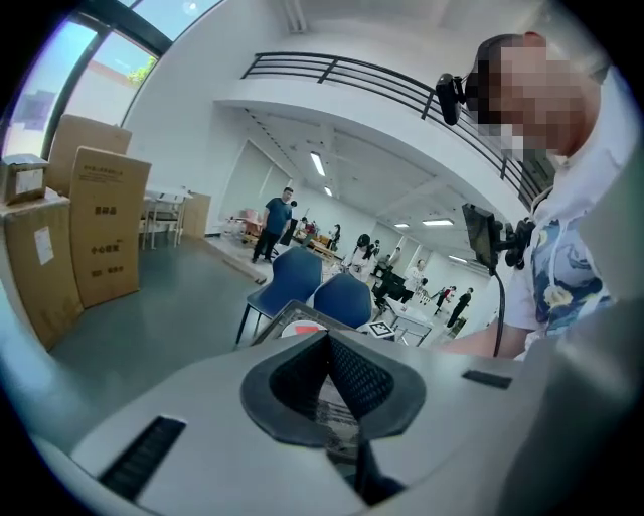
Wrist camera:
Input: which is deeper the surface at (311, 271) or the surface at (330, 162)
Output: The surface at (330, 162).
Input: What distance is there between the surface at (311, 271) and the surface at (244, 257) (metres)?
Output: 2.42 m.
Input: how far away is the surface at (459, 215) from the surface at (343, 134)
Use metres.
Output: 2.89 m.
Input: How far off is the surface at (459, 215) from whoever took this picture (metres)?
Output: 2.59 m.
